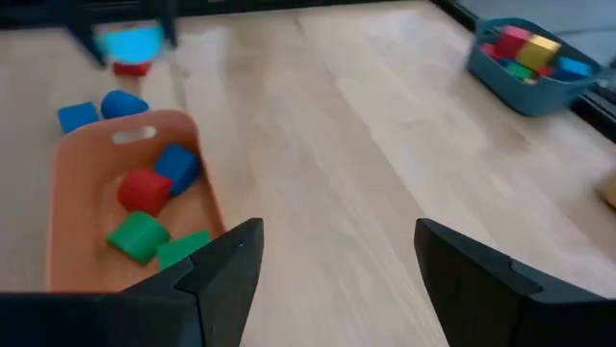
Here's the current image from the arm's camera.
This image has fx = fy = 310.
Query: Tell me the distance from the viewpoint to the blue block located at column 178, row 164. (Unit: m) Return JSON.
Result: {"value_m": 0.27}
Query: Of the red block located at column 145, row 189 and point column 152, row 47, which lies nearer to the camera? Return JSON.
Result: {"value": "point column 152, row 47"}
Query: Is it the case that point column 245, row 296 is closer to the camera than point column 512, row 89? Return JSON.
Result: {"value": true}
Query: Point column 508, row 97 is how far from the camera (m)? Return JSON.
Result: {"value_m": 0.41}
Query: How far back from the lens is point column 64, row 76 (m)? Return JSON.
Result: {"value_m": 0.37}
